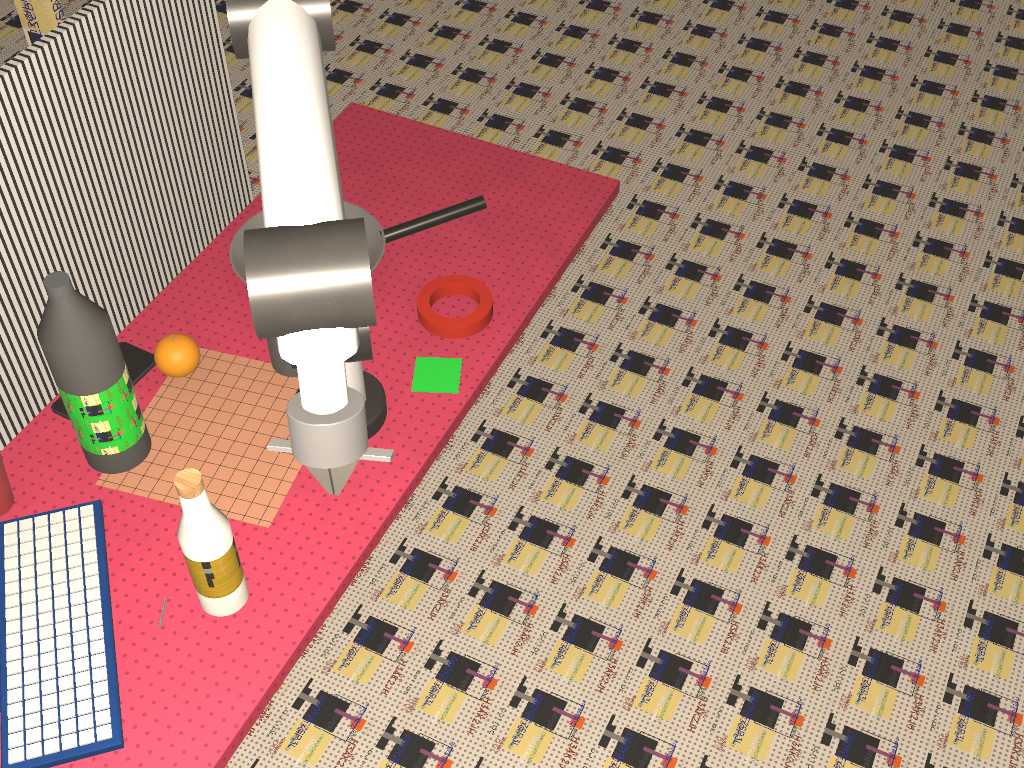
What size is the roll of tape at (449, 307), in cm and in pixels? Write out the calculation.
Real size: about 11.2 cm
Edges: (417, 307), (492, 307)
Apparent size = 492 - 417 = 75 px
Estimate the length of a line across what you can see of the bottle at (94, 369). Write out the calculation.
Real size: about 8.7 cm
Edges: (56, 385), (123, 358)
Apparent size = sqrt((123 - 56)^2 + (385 - 358)^2) = 72 px
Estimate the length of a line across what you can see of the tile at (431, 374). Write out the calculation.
Real size: about 6.5 cm
Edges: (414, 374), (459, 376)
Apparent size = sqrt((459 - 414)^2 + (376 - 374)^2) = 45 px
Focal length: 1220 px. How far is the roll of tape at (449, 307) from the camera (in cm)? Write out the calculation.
Distance from the camera = focal length * real size / apparent size = 1220 * 11.2 / 75 = 182.2 cm
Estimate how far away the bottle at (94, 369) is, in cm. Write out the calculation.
Distance from the camera = focal length * real size / apparent size = 1220 * 8.7 / 72 = 147.4 cm
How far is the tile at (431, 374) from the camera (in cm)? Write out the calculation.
Distance from the camera = focal length * real size / apparent size = 1220 * 6.5 / 45 = 176.2 cm
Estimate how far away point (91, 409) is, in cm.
154.8
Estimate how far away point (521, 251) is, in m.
1.95
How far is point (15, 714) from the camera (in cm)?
138.5
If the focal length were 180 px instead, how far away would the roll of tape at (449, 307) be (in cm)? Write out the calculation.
Distance from the camera = focal length * real size / apparent size = 180 * 11.2 / 75 = 26.9 cm
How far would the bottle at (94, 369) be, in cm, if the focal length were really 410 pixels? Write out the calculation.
Distance from the camera = focal length * real size / apparent size = 410 * 8.7 / 72 = 49.5 cm
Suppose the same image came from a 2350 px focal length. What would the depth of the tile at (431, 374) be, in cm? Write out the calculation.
Distance from the camera = focal length * real size / apparent size = 2350 * 6.5 / 45 = 339.4 cm
